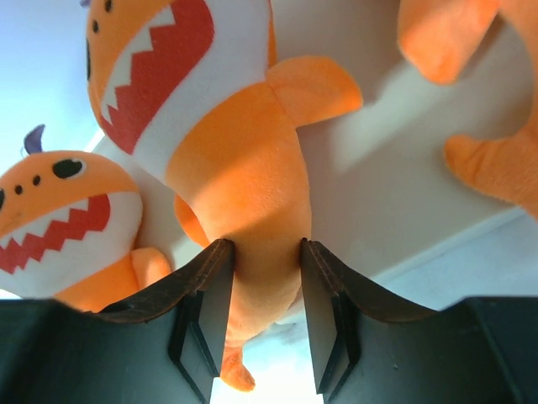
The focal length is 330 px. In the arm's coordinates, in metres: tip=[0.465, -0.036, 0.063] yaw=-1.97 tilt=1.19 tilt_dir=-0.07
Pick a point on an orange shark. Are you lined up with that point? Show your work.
Orange shark: at (245, 161)
Where the gripper would land, going straight down: (260, 242)
Error right in the image ≈ 0.010 m (measured parallel to the ground, though from here the point appears left of the landing spot)
Error up in the image ≈ 0.030 m
Image right, in the arm's axes = (cos(yaw), sin(yaw)) = (cos(-1.97), sin(-1.97)) = (-0.389, -0.921)
Image up, in the arm's axes = (-sin(yaw), cos(yaw)) = (0.921, -0.389)
Move = error right * image right + error up * image up = 0.010 * (-0.389, -0.921) + 0.030 * (0.921, -0.389) = (0.024, -0.021) m
New position = tip + move = (0.465, -0.036) + (0.024, -0.021) = (0.489, -0.057) m
Distance to move = sqrt(0.024^2 + (-0.021)^2) = 0.032 m
Lined up (within 0.02 m)? 0.032 >= 0.02, so no
